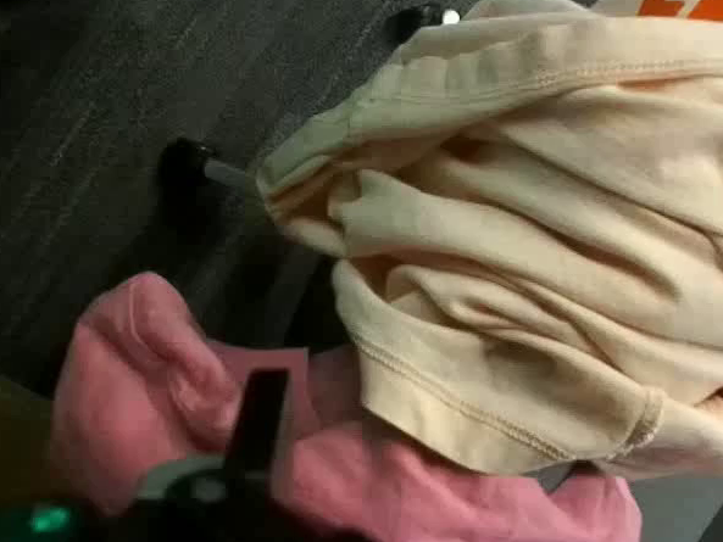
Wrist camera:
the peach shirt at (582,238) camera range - 11 in
